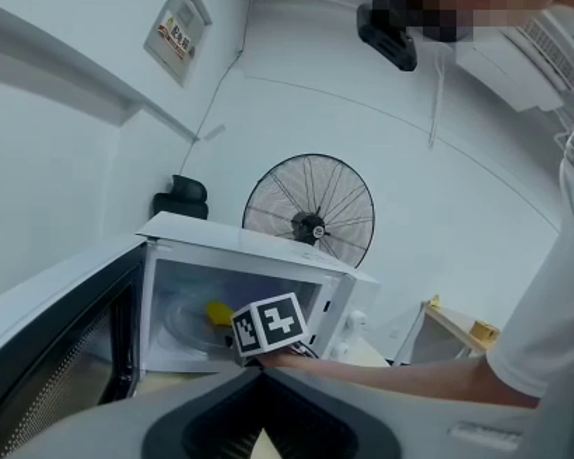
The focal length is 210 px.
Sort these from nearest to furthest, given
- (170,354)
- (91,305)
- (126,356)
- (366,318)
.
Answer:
1. (91,305)
2. (126,356)
3. (170,354)
4. (366,318)

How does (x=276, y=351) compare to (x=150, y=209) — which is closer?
(x=276, y=351)

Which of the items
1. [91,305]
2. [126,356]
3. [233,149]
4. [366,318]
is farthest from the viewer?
[233,149]

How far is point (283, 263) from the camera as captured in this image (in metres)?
0.332

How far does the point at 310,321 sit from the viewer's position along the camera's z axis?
387 millimetres

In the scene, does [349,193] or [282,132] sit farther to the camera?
[282,132]

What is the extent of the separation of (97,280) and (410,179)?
198.7 cm

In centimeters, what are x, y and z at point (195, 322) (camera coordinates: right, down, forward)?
(-19.9, 20.1, 40.2)

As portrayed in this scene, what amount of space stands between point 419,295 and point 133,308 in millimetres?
2120

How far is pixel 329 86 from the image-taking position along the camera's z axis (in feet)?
5.313

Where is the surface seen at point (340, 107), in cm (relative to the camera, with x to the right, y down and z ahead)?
(44.2, -98.4, 162.9)

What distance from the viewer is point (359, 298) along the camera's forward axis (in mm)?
384

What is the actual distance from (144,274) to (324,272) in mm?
289

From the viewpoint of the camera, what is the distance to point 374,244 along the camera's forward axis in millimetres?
1685

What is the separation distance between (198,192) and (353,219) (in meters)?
1.089

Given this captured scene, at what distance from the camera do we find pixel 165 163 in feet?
4.162

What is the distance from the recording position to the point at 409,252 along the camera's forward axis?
1.698 m

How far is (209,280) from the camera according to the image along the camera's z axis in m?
0.561

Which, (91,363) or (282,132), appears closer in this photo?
(91,363)

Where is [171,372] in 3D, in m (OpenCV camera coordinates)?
(-0.204, 0.255, 0.288)

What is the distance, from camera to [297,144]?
1639 mm

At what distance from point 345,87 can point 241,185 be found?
1.171m

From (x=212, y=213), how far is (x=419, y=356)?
236.8 cm
